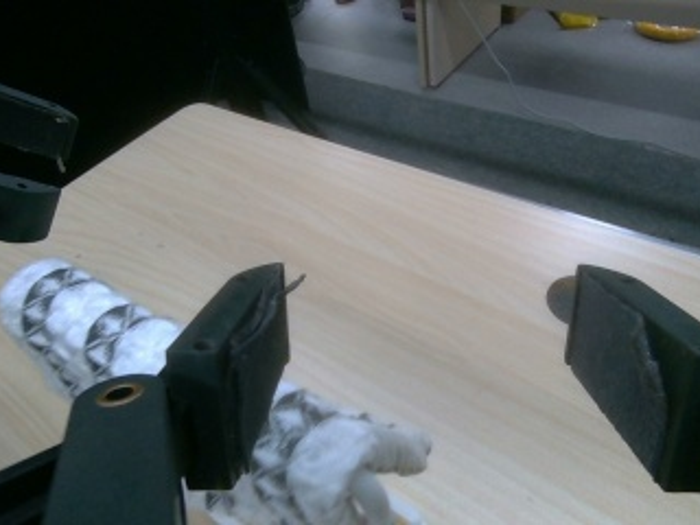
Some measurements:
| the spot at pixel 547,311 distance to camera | 35 centimeters |
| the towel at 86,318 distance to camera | 15 centimeters |
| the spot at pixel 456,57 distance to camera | 180 centimeters |
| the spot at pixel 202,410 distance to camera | 7 centimeters |
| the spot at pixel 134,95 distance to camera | 132 centimeters |
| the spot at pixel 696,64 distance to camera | 159 centimeters |
